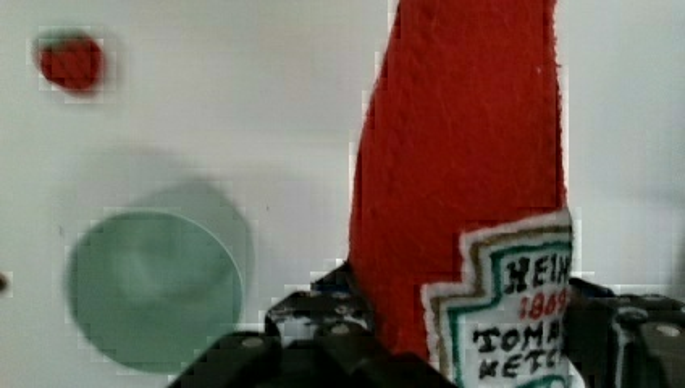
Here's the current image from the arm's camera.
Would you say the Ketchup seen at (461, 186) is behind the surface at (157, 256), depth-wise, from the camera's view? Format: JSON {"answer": false}
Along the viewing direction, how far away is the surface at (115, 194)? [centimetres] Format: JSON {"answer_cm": 38}
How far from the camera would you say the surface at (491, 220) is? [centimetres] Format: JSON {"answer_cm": 12}
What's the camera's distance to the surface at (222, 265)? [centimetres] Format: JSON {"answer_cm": 38}
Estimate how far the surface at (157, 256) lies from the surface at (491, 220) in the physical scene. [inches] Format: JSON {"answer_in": 13}
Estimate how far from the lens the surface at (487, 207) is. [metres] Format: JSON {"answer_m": 0.11}
